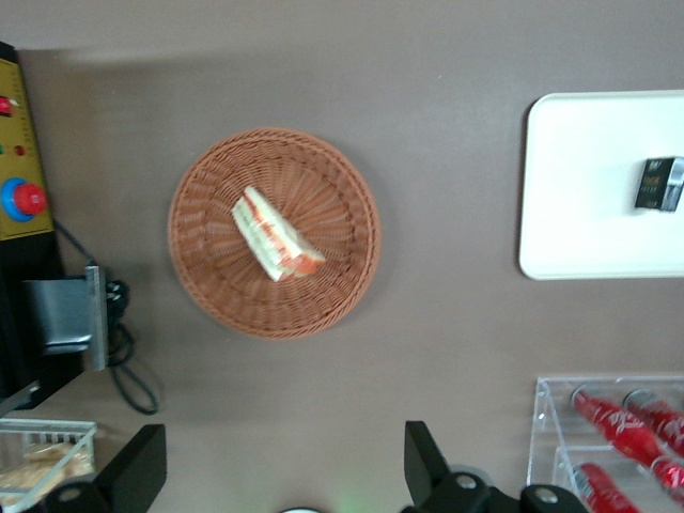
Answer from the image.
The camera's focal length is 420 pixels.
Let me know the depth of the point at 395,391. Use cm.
Roughly 67.6 cm.

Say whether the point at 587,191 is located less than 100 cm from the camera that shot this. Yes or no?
Yes

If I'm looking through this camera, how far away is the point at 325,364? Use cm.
About 66.7 cm from the camera.

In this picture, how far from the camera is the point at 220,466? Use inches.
Looks like 27.9 in.

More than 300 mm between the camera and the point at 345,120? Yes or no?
Yes

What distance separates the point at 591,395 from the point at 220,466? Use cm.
I get 63.0 cm.

